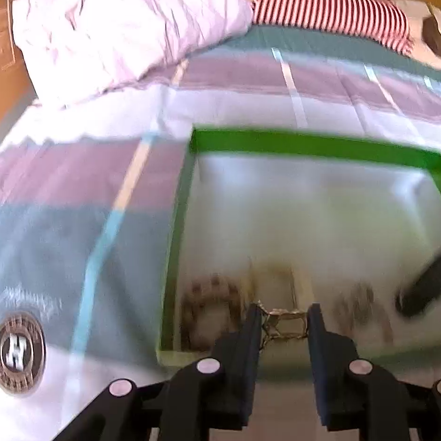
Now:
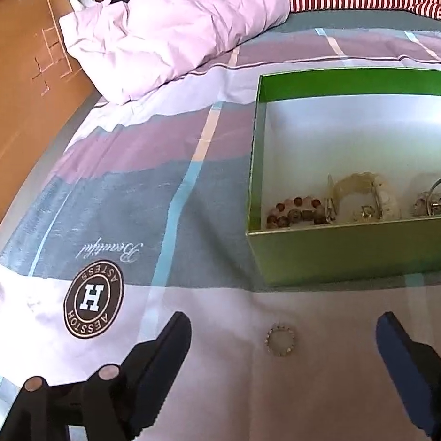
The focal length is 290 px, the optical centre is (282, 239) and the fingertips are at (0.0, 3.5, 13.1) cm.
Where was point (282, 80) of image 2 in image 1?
[216, 133]
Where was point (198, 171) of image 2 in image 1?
[118, 224]
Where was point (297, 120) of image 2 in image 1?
[227, 173]
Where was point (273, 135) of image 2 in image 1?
[199, 190]
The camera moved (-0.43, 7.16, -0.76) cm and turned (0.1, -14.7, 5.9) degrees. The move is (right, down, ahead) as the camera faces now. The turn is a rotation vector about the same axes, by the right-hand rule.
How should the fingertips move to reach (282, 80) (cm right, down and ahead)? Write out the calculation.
In image 1: (216, 133)
Lens distortion: too large to triangulate
Estimated depth: about 27.1 cm
Right of the camera: about 0.0 cm
Down from the camera: about -16.6 cm
From the fingertips = (right, down, depth) - fingertips = (0.0, -16.6, 27.1) - (0.0, 3.5, 13.1) = (0.0, -20.1, 14.0) cm
Would the fingertips close on that exact spot? no
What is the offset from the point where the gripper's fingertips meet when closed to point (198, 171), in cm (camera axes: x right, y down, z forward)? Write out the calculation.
In image 1: (118, 224)
Lens distortion: large, but it has little effect on this depth
Corrected for the turn = (118, 224) rotated by (-0.1, 14.7, -5.9) degrees = (205, 238)
Parallax in y = 238 - 171 = 67 px
Pixels from centre = 238 - 239 = -1 px
Depth = (focal length * move down - pixels from centre * move ahead) / parallax = (290 * 7.16 - (-1) * (-0.76)) / 67 = (2076.4 - 0.76) / 67 = 2075.64 / 67 = 31.0 cm
Right of the camera: about -9.3 cm
Down from the camera: about -7.6 cm
From the fingertips = (right, down, depth) - fingertips = (-9.3, -7.6, 31.0) - (0.0, 3.5, 13.1) = (-9.3, -11.1, 17.9) cm
Would the fingertips close on that exact spot? no
